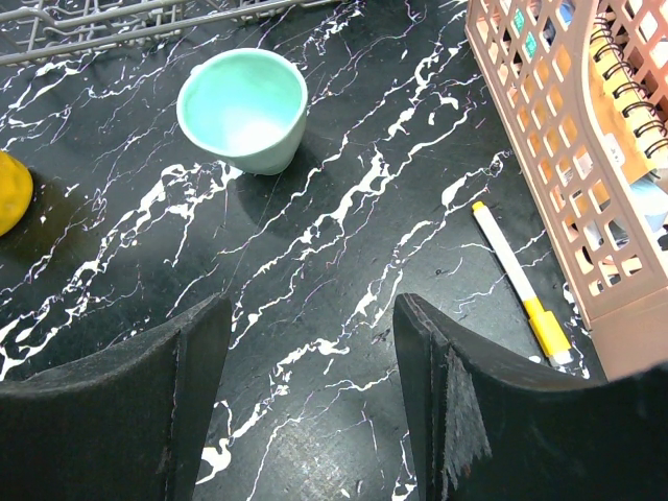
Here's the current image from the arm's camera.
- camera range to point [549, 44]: 22.3 cm
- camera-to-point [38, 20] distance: 42.9 cm
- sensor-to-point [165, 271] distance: 31.3 cm
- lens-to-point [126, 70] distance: 39.5 cm
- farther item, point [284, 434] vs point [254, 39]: point [254, 39]
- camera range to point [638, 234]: 17.9 cm
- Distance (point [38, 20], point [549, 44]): 49.5 cm
